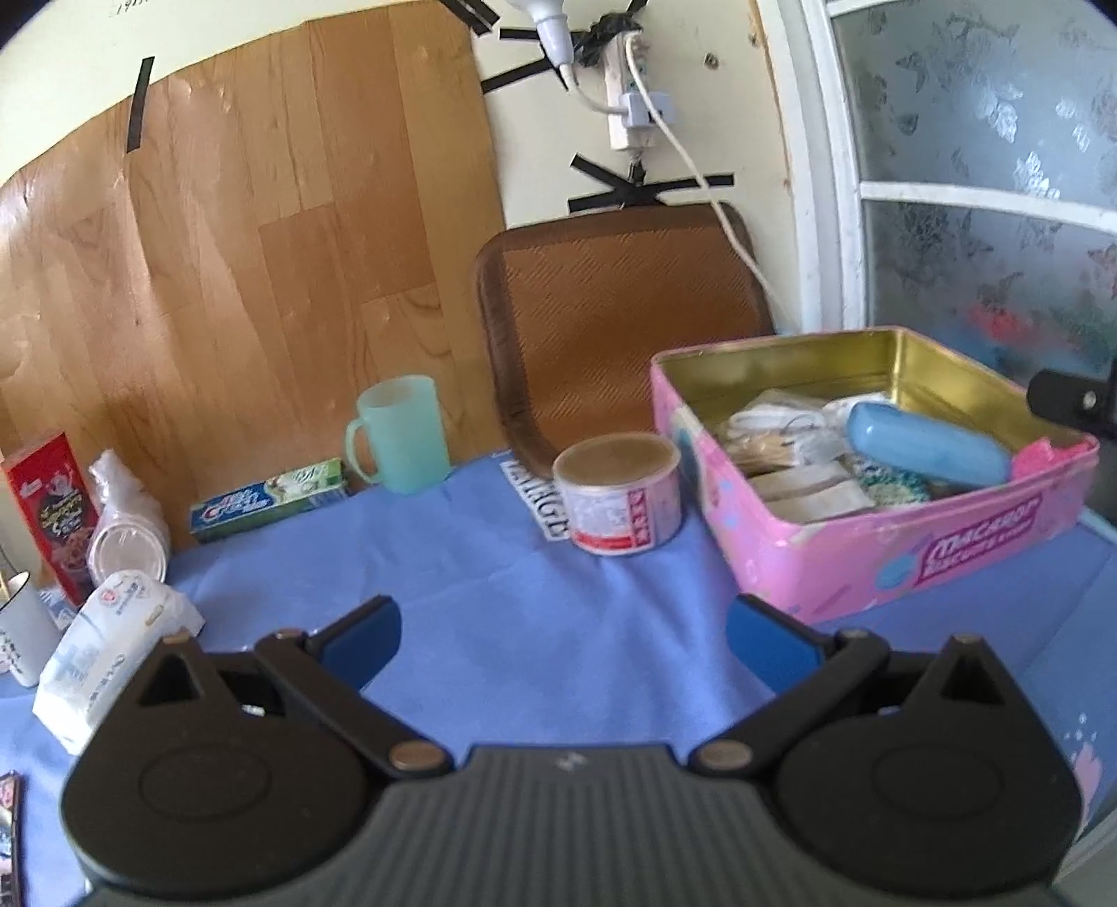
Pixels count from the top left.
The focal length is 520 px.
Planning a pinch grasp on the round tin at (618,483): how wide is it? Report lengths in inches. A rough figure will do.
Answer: 3 inches
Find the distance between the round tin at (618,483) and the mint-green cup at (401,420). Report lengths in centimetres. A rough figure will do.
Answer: 25 centimetres
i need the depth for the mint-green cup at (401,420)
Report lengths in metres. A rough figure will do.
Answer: 0.48 metres
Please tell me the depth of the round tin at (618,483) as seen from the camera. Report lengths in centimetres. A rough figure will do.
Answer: 32 centimetres
